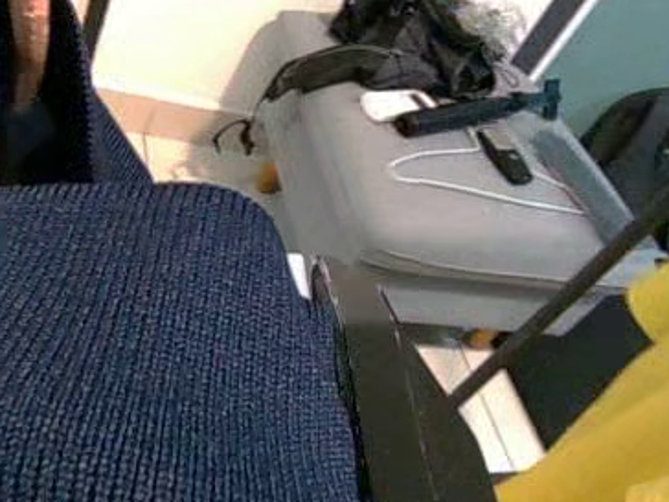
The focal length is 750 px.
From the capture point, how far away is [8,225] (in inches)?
3.06

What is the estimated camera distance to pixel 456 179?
1.026 m

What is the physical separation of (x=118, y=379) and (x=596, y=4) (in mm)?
1456

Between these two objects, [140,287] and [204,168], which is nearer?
[140,287]

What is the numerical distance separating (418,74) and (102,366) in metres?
1.069

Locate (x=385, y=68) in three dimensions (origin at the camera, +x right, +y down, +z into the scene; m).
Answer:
(0.070, -0.262, 1.066)

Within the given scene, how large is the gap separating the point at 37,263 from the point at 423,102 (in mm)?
1049

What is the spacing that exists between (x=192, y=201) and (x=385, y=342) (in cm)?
2.8

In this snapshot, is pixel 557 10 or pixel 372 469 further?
pixel 557 10

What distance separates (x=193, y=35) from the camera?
1213mm

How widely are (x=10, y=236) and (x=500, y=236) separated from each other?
95.4 cm

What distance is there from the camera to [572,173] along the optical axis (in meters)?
1.168

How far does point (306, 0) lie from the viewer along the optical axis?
3.981 feet

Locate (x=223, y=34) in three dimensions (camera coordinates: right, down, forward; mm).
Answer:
(-190, -369, 1223)

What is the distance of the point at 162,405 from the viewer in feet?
0.210

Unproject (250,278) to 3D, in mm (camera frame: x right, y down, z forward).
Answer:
(-8, 3, 73)

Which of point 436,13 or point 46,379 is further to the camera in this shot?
point 436,13

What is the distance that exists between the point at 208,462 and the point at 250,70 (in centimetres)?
127.9

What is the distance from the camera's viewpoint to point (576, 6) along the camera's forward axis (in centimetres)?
134.6

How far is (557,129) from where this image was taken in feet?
4.065

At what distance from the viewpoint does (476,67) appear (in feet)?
3.670
